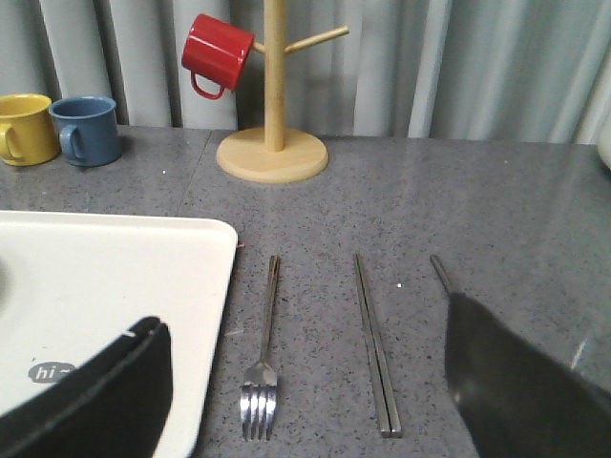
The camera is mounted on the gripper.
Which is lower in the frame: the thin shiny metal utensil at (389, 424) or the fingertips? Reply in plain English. The thin shiny metal utensil at (389, 424) is lower in the frame.
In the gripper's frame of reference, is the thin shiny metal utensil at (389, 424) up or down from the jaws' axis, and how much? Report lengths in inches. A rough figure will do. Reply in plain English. The up/down offset of the thin shiny metal utensil at (389, 424) from the tool axis, in the end effector's frame, is 7 inches down.
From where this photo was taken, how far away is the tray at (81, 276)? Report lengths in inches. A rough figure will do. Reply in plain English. Measured from the camera, the tray at (81, 276) is 16 inches away.
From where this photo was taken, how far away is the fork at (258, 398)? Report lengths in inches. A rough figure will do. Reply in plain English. Measured from the camera, the fork at (258, 398) is 13 inches away.
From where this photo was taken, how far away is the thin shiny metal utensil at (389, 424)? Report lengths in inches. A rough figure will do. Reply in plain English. Measured from the camera, the thin shiny metal utensil at (389, 424) is 12 inches away.
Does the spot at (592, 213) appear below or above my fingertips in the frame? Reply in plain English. The spot at (592, 213) appears above the fingertips in the frame.
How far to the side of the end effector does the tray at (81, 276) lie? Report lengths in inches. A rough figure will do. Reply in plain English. To line the gripper up with the tray at (81, 276), it needs to move 8 inches to the left.
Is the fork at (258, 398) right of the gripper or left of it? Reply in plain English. Horizontally, the fork at (258, 398) is offset from the gripper to the left.
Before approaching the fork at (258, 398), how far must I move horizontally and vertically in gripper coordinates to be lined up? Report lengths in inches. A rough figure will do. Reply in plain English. Aligning the claw with the fork at (258, 398) in the gripper's own frame takes 1 inch to the left and 6 inches down.
